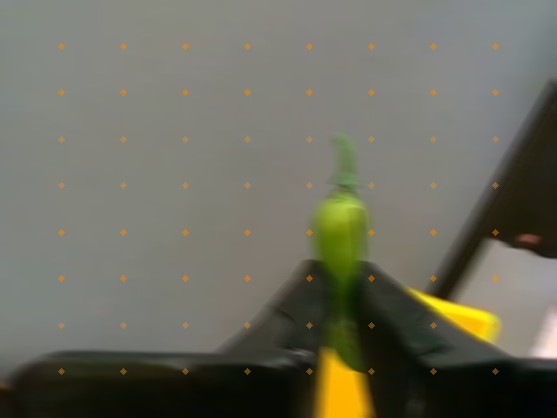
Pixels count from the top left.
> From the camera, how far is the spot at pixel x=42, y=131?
Around 21.6 centimeters
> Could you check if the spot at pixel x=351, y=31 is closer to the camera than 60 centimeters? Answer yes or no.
Yes
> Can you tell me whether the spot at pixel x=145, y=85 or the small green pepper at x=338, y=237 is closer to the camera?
The small green pepper at x=338, y=237
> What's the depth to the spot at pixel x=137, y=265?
Around 26.3 centimeters
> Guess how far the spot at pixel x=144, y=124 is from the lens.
Around 23.1 centimeters
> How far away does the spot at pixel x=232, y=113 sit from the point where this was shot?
Around 24.3 centimeters
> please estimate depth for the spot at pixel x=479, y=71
Around 24.3 centimeters
